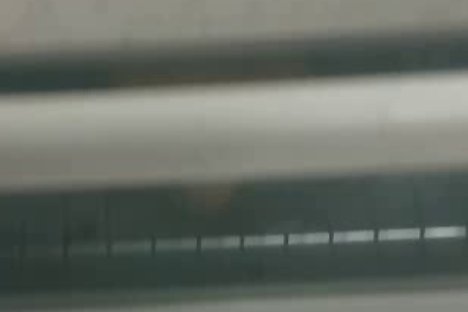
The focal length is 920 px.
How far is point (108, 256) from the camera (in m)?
0.523
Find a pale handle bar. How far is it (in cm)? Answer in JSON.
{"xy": [148, 139], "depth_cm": 23.5}
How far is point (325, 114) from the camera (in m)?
0.234
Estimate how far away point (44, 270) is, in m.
0.520
